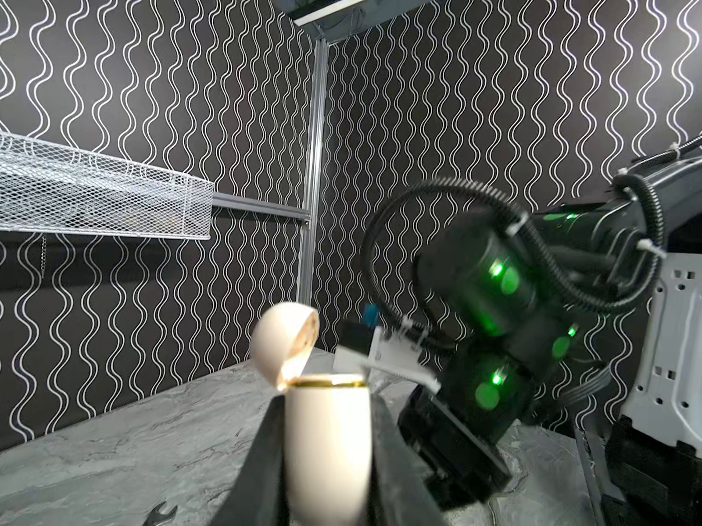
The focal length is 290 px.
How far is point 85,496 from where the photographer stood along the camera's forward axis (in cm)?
36.0

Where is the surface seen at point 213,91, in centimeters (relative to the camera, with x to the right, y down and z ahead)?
(-33.3, -38.5, 66.7)

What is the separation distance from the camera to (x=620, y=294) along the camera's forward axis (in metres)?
0.215

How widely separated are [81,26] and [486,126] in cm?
82.4

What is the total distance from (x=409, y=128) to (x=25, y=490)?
94.9 centimetres

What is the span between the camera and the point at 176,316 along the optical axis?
646 mm

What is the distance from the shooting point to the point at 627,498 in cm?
37.1

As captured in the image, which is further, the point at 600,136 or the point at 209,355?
the point at 209,355

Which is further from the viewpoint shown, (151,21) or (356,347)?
(151,21)

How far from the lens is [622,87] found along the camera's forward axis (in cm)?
58.3

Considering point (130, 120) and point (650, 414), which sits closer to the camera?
point (650, 414)

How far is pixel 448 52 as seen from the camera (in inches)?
29.23

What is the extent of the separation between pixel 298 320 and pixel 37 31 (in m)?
0.671

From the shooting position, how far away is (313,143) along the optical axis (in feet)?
3.177

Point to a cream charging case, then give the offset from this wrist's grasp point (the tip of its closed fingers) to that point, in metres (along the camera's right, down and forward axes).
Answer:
(327, 437), offset (0.002, -0.010, -0.031)

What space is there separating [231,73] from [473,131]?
617mm

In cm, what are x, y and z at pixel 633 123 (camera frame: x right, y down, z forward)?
(53.0, -24.6, 58.0)

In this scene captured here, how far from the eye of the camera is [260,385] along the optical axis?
667mm
